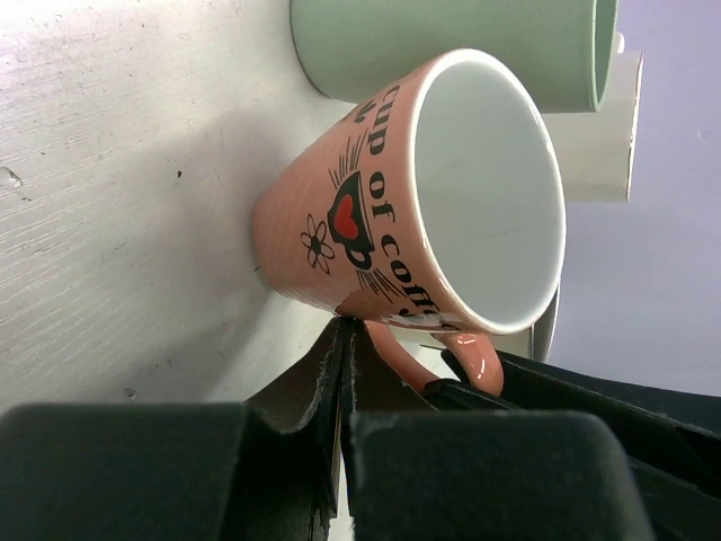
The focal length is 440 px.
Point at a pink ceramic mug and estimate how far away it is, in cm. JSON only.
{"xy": [417, 220], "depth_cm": 8.4}
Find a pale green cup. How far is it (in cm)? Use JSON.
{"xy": [356, 45], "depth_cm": 14.9}
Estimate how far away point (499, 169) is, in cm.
13.4
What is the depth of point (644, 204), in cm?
51.1
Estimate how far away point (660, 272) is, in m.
0.546
